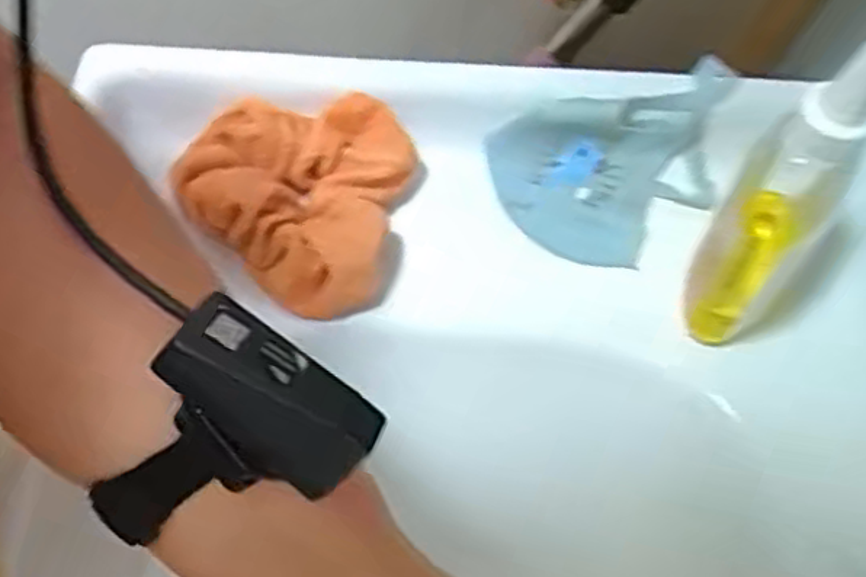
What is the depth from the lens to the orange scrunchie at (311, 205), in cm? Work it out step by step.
Edge pixels: (170, 181), (420, 181)
Physical span across the line of sight ≈ 12.8 cm
Apparent span = 420 − 170 = 250 px
Focal length ≈ 890 px
Distance from the camera = focal length × physical span / apparent span = 890 × 12.8 / 250 = 45.6 cm
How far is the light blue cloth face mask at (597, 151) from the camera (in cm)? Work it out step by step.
Edge pixels: (486, 159), (705, 159)
Physical span across the line of sight ≈ 11.6 cm
Apparent span = 705 − 486 = 219 px
Distance from the camera = focal length × physical span / apparent span = 890 × 11.6 / 219 = 47.1 cm
